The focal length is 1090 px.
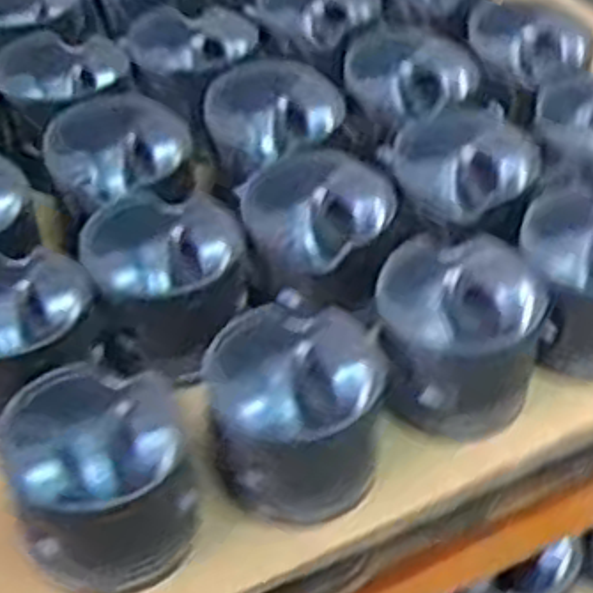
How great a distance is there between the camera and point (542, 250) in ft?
2.048

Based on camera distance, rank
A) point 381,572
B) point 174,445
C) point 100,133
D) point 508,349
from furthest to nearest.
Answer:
point 100,133 > point 381,572 > point 508,349 > point 174,445

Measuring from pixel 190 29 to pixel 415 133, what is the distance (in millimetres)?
228

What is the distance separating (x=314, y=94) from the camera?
2.467 feet

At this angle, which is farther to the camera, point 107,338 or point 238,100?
point 238,100

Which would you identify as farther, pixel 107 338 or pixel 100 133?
pixel 100 133

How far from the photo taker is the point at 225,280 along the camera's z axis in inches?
24.33

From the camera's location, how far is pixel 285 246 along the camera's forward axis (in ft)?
2.062

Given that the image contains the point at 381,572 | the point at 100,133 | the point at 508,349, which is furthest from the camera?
the point at 100,133

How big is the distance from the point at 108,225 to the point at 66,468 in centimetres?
16.9

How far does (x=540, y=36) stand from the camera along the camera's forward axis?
32.20 inches

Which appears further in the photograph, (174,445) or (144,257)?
(144,257)

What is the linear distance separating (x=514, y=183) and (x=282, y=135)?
0.166 m

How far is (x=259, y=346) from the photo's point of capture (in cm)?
57.3

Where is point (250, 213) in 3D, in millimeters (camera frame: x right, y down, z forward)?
(-27, -48, 651)

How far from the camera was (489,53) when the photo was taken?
0.786 m

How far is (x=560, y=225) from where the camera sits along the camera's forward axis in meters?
0.643

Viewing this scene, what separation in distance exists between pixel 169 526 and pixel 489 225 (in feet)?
0.848

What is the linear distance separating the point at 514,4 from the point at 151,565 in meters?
0.522

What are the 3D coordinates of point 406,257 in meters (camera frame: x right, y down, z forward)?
(0.060, -0.021, 0.600)

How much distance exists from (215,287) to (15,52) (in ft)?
0.885

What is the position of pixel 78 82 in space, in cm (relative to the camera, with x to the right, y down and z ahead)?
(-15.1, -14.8, 78.7)

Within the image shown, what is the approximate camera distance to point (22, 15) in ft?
2.747
